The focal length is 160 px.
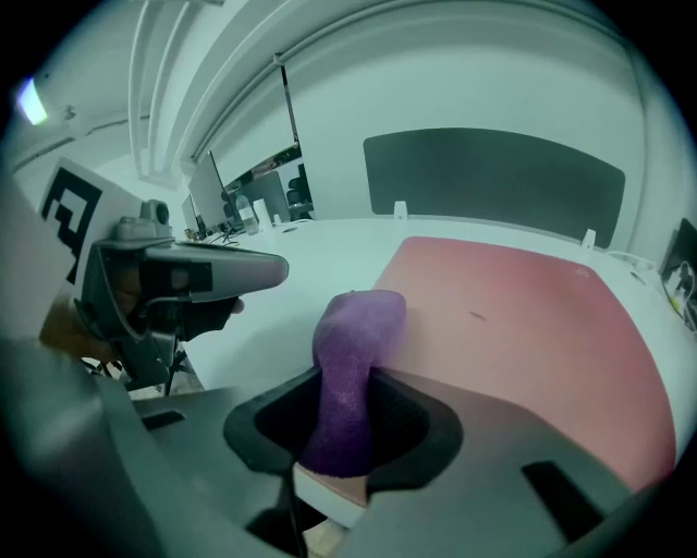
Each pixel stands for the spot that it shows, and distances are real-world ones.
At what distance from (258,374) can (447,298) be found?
21.9cm

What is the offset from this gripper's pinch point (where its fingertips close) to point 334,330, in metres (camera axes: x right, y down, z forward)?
(-0.002, -0.021, 0.004)

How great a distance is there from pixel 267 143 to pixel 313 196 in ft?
1.65

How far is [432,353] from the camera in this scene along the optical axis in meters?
0.13

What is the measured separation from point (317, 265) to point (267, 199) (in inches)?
24.37

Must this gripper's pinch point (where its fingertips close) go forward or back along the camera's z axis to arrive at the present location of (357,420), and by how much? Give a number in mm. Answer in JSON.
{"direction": "back", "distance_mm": 26}

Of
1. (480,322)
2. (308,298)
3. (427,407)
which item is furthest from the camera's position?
(308,298)

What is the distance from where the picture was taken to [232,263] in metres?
0.09

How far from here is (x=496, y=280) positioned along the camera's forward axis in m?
0.18

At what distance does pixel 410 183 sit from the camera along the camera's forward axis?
402 mm

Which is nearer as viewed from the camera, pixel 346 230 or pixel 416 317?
pixel 416 317

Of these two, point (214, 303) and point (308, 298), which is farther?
point (308, 298)

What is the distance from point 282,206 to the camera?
0.68 m

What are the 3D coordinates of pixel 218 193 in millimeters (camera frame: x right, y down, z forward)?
(-624, -437, 609)

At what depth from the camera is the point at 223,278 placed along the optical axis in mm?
90

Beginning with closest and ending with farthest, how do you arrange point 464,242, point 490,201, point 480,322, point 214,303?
point 214,303, point 480,322, point 464,242, point 490,201

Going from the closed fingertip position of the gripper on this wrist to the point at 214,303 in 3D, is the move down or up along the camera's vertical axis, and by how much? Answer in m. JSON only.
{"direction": "up", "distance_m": 0.037}

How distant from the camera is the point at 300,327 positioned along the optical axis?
0.18 meters

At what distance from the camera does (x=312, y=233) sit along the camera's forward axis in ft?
1.68

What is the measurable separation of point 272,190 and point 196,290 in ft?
2.47

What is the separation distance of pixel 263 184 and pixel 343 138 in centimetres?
43.2

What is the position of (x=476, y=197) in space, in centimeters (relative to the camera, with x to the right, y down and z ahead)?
(33.4, -22.7, 33.7)

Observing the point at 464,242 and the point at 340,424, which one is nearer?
the point at 340,424

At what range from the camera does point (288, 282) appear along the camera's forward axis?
0.27m

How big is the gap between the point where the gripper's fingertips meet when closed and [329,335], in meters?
0.02

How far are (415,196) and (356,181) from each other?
0.42 metres

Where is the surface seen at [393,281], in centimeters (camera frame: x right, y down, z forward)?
(6.2, -0.4, 22.0)
